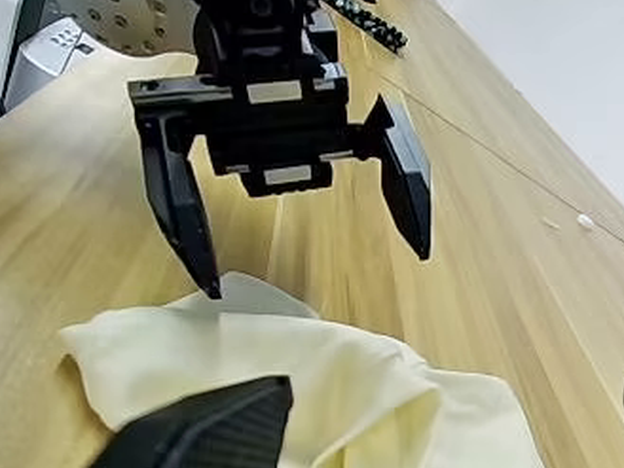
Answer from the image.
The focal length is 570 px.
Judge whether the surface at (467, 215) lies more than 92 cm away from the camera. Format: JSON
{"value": false}
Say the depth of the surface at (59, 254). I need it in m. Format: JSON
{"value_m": 0.280}
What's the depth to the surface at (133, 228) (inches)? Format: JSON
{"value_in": 12.6}
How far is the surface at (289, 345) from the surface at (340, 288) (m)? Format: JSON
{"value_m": 0.112}
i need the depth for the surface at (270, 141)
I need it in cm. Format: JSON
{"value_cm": 26.8}
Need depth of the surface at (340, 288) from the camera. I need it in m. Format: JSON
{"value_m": 0.354}
